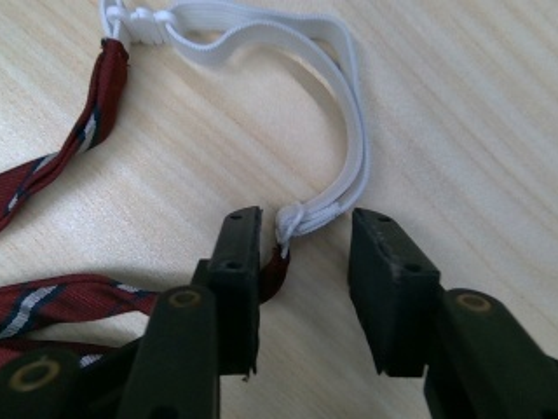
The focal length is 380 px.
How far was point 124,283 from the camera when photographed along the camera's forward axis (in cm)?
11.3

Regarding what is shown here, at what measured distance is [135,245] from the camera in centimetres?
11.3

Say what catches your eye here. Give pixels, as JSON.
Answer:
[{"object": "red striped bow tie", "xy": [4, 315]}]

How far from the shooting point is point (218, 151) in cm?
11.3

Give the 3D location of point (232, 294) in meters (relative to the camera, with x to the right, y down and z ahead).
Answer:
(-0.009, 0.016, 0.070)

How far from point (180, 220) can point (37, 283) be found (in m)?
0.045

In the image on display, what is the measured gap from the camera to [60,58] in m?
0.109

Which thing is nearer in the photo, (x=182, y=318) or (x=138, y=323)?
(x=182, y=318)

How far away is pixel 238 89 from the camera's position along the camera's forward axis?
4.40 inches

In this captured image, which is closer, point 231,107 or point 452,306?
point 452,306

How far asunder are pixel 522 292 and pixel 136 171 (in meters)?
0.124

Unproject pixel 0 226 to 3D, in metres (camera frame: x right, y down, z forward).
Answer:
(-0.081, 0.005, 0.107)

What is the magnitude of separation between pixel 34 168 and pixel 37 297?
0.122 feet

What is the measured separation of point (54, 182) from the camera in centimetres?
11.1

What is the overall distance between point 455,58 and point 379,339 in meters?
0.087

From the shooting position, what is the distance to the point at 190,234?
0.373ft

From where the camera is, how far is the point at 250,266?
7.1 cm

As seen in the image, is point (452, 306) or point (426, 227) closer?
point (452, 306)
